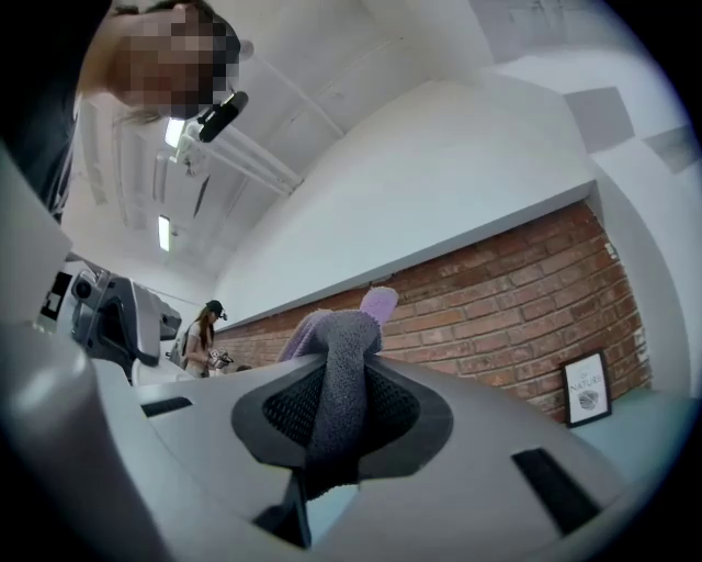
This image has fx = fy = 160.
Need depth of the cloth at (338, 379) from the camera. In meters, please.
0.08 m.
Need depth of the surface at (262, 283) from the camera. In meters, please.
1.43 m.
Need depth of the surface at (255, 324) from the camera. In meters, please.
1.61 m.
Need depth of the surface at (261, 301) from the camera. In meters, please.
1.33 m.
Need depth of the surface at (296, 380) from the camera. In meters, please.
0.07 m.
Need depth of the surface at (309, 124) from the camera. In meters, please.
1.39 m.
